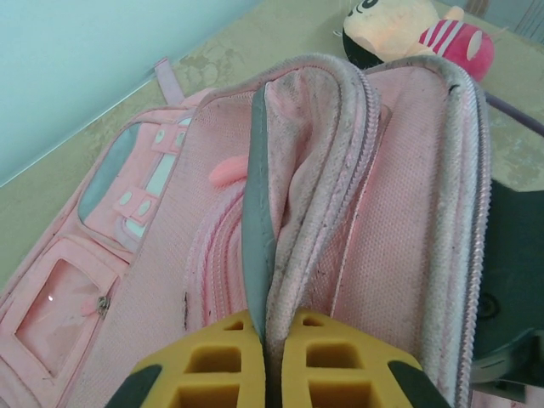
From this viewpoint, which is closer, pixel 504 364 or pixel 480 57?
pixel 504 364

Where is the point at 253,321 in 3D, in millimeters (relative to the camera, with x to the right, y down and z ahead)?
(-4, 29, 80)

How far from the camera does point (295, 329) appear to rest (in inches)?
2.99

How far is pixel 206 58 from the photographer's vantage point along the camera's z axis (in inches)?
19.82

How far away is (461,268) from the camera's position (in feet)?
0.245

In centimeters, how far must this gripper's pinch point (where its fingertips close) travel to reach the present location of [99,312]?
23.2

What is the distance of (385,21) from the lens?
378mm

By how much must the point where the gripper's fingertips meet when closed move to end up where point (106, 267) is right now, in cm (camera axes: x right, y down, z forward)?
(-14.1, 2.2, 19.1)

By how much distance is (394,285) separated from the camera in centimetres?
8.1

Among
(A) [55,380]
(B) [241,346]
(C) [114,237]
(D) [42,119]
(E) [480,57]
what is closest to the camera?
(B) [241,346]

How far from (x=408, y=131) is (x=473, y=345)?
0.187ft

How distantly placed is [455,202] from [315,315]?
0.044 m

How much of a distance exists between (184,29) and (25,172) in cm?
32.5

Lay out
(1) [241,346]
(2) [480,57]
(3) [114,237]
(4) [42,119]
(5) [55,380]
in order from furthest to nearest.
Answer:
(4) [42,119] > (2) [480,57] > (3) [114,237] > (5) [55,380] > (1) [241,346]

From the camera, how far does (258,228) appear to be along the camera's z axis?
0.287 ft

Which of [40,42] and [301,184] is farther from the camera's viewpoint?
[40,42]

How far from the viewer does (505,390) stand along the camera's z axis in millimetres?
123

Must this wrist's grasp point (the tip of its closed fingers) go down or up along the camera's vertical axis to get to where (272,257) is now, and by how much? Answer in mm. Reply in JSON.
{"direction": "up", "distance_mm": 20}

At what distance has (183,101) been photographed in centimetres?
46.5

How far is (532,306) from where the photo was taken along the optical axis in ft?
0.251

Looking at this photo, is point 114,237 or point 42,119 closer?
point 114,237

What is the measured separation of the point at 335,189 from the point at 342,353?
37 millimetres

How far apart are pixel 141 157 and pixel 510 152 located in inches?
16.22

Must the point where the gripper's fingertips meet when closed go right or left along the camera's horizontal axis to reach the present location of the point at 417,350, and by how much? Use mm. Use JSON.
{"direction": "right", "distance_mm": 32}

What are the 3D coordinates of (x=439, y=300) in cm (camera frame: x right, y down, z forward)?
(3.8, 2.2, 7.4)

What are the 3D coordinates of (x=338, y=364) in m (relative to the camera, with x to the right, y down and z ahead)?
(0.015, 0.036, 0.072)
